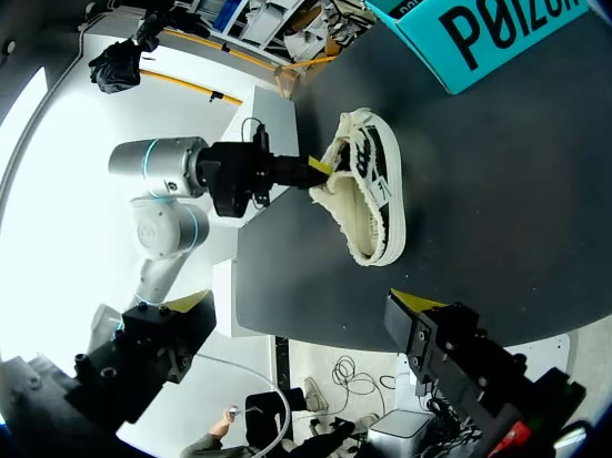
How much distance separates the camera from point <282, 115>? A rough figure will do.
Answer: Point <282, 115> sits about 23in away.
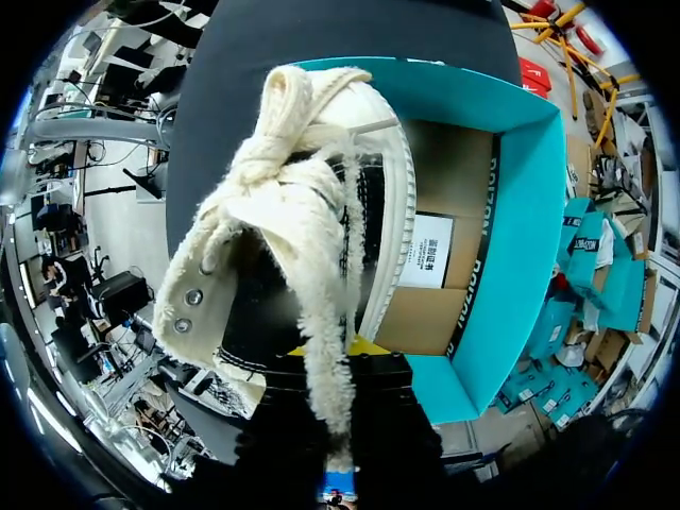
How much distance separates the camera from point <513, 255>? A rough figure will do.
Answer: Point <513, 255> sits about 8in away.
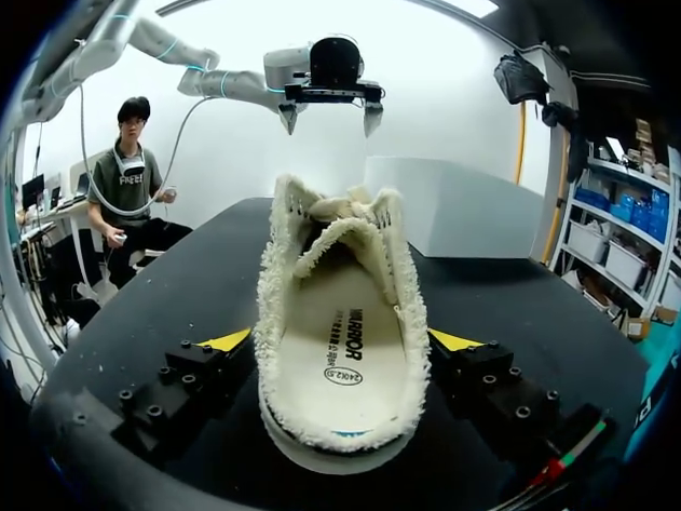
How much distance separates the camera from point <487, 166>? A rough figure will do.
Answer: Point <487, 166> sits about 55in away.
